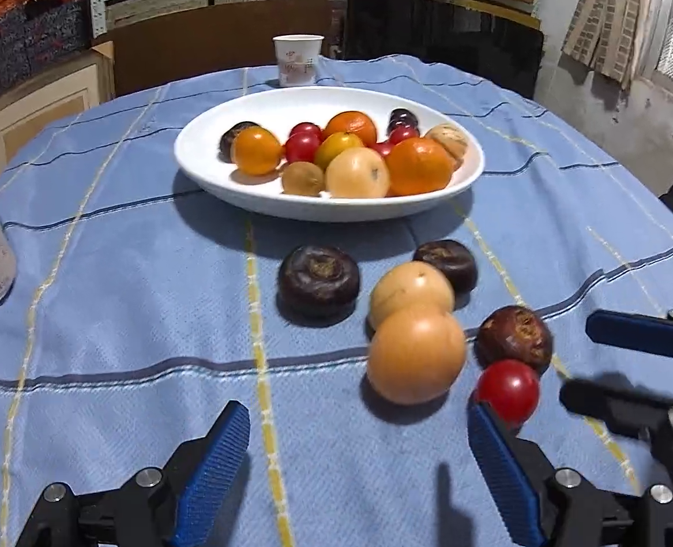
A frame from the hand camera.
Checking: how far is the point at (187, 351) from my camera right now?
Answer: 16.1 cm.
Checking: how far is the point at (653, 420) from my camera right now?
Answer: 7.5 cm.
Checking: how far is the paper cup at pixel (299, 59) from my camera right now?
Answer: 45.0 cm.
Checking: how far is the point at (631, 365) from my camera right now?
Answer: 16.2 cm.
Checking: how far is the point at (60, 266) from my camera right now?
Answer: 20.3 cm.
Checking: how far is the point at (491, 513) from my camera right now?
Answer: 11.0 cm.
